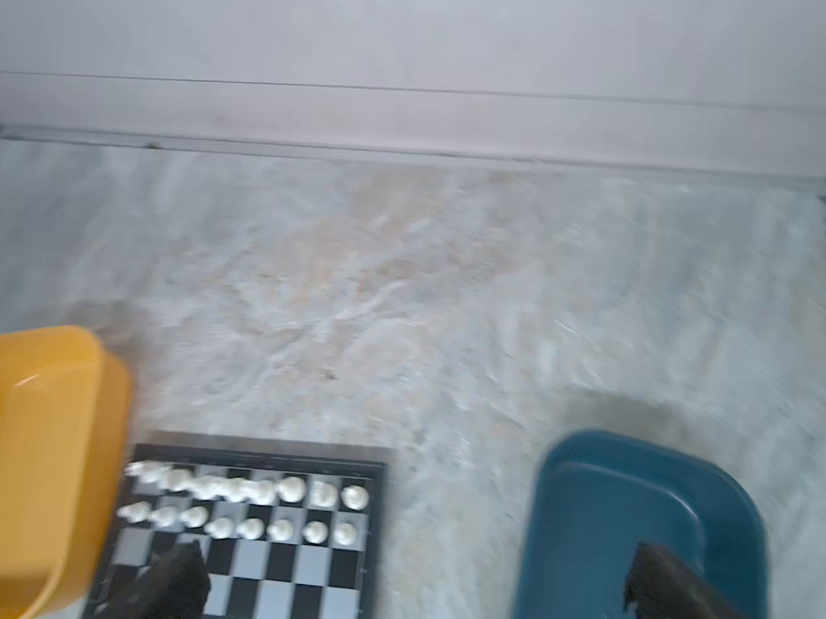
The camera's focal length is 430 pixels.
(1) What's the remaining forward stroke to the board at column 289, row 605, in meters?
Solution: 0.162
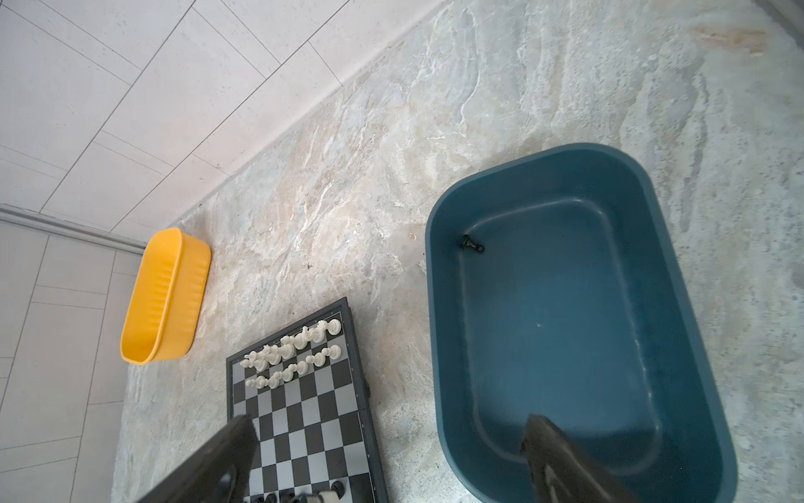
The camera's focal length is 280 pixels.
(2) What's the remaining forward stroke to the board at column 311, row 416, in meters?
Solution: 0.173
